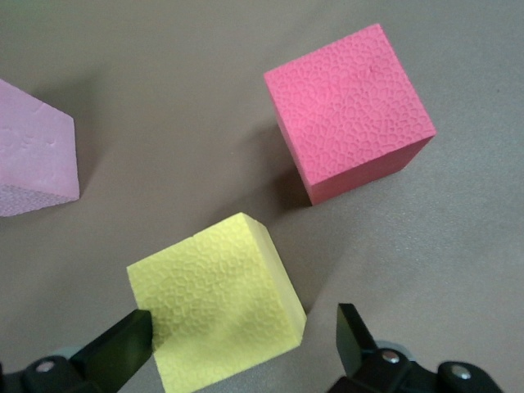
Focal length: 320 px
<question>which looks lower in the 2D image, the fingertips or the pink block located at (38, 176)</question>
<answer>the fingertips</answer>
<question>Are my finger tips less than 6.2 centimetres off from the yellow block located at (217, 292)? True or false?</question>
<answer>true</answer>
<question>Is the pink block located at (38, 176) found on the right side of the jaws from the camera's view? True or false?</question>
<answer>false</answer>
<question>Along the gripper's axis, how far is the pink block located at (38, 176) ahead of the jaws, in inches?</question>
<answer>1.3</answer>
